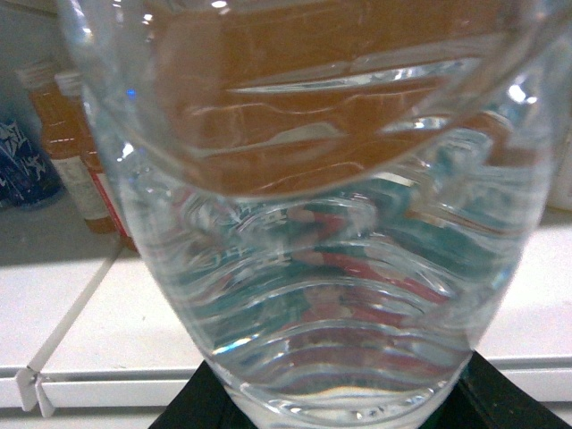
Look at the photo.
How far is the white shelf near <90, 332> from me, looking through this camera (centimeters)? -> Around 32.6 centimeters.
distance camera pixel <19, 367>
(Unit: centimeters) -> I'd estimate 29.4 centimeters.
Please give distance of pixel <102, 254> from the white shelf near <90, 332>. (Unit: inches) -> It's about 4.7 inches.
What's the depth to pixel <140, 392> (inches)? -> About 11.1 inches.
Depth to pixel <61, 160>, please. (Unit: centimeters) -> Somewhere near 39.0 centimeters.
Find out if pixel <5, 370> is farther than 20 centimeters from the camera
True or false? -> True.
